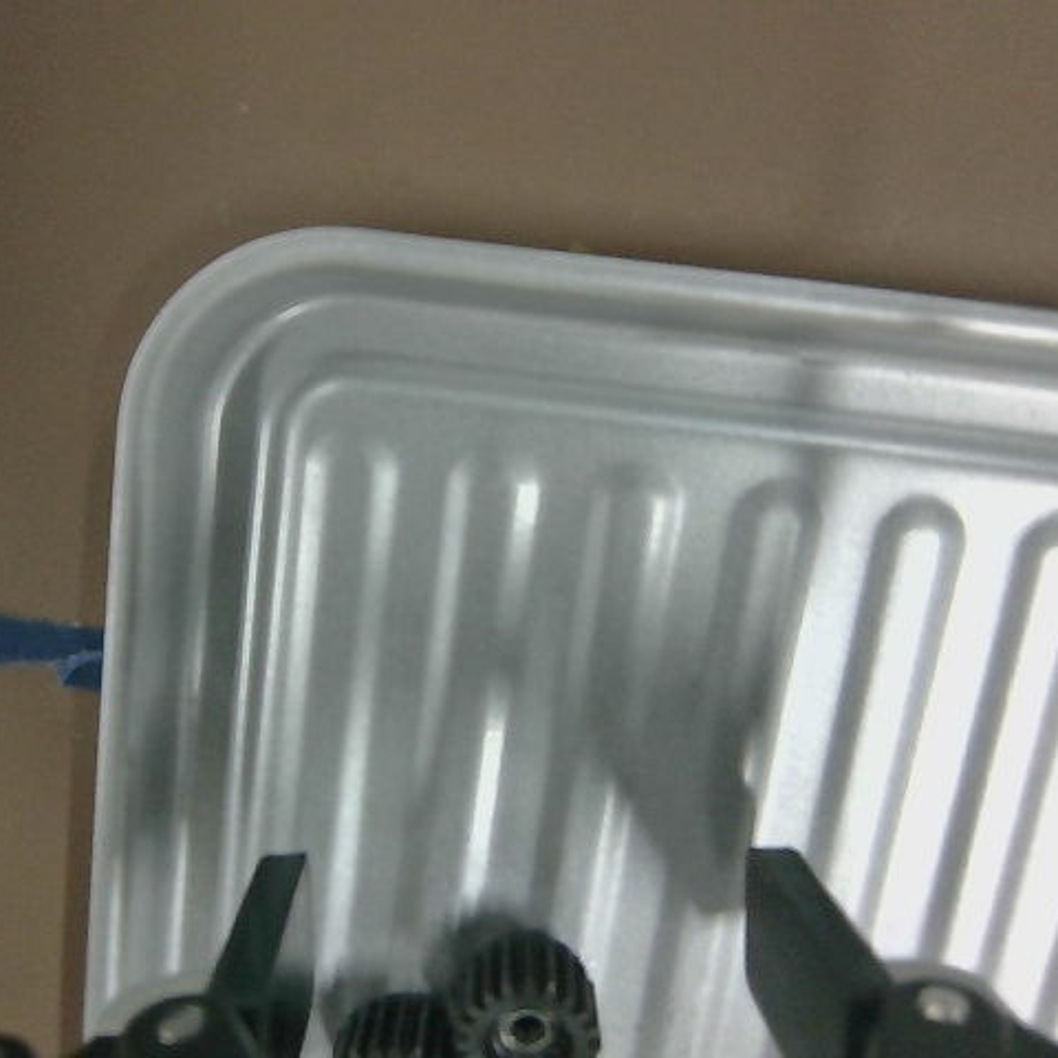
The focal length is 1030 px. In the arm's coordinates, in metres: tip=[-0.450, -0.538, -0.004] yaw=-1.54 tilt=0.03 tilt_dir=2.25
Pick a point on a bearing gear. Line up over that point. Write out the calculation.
Bearing gear: pixel (512, 1010)
Where the gripper would land: (525, 898)
Error right in the image: about -0.002 m
Error up in the image: about -0.011 m
Image right, in the arm's axes = (cos(yaw), sin(yaw)) = (cos(-1.54), sin(-1.54)) = (0.031, -1.000)
Image up, in the arm's axes = (-sin(yaw), cos(yaw)) = (1.000, 0.031)
Move = error right * image right + error up * image up = -0.002 * (0.031, -1.000) + (-0.011) * (1.000, 0.031) = (-0.011, 0.002) m
Goal = tip + move = (-0.450, -0.538) + (-0.011, 0.002) = (-0.461, -0.536) m
Length of the move = sqrt((-0.011)^2 + 0.002^2) = 0.011 m
Lined up to begin with (within 0.02 m)? 0.011 < 0.02, so yes
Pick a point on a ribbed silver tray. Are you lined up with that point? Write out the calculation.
Ribbed silver tray: pixel (402, 554)
Where the gripper would land: (525, 898)
Error right in the image: about -0.017 m
Error up in the image: about 0.056 m
Image right, in the arm's axes = (cos(yaw), sin(yaw)) = (cos(-1.54), sin(-1.54)) = (0.031, -1.000)
Image up, in the arm's axes = (-sin(yaw), cos(yaw)) = (1.000, 0.031)
Move = error right * image right + error up * image up = -0.017 * (0.031, -1.000) + 0.056 * (1.000, 0.031) = (0.055, 0.019) m
Goal = tip + move = (-0.450, -0.538) + (0.055, 0.019) = (-0.395, -0.519) m
Length of the move = sqrt(0.055^2 + 0.019^2) = 0.058 m
Lined up (within 0.02 m)? 0.058 >= 0.02, so no
